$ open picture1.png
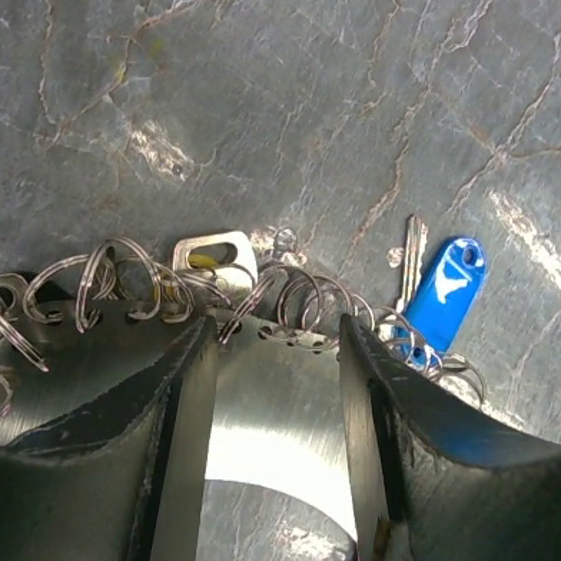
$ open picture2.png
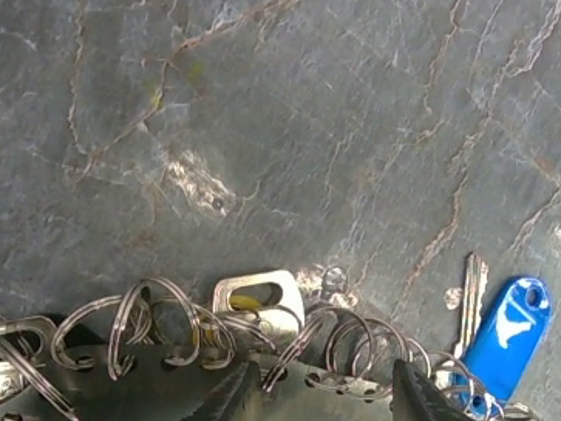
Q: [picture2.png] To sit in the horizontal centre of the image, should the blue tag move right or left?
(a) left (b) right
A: a
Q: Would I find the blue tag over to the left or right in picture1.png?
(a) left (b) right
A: b
